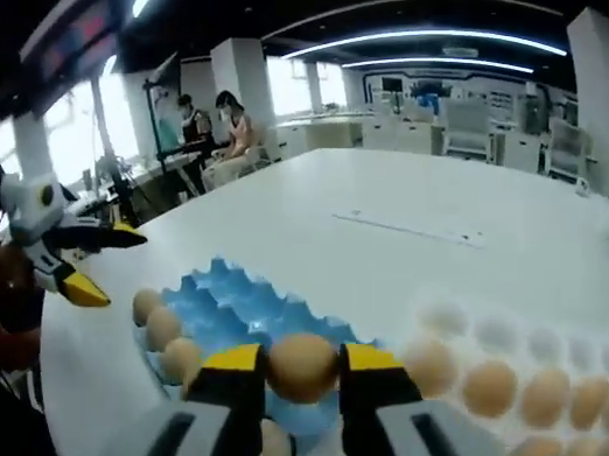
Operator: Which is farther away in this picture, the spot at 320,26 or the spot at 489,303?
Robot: spot at 320,26
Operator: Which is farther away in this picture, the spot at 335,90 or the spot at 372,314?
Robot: spot at 335,90
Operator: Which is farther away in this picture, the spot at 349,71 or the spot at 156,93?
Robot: spot at 349,71
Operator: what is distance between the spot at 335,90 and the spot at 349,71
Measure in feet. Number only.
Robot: 2.5
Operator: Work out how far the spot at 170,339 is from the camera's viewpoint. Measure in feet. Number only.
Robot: 0.6
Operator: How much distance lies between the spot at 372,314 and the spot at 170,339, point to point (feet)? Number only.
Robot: 0.7
